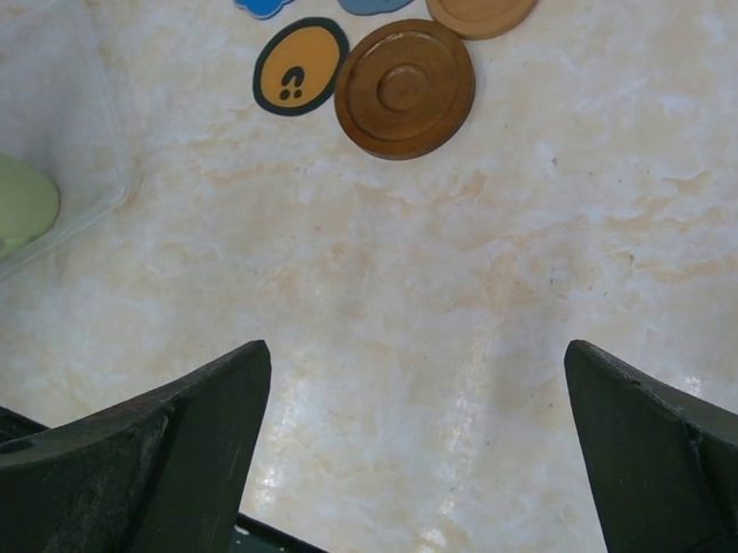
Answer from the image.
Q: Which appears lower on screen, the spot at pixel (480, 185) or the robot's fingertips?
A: In the picture, the robot's fingertips appear lower than the spot at pixel (480, 185).
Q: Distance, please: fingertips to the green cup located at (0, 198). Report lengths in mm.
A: Around 448 mm to the green cup located at (0, 198).
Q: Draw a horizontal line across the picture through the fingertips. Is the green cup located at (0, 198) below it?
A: No.
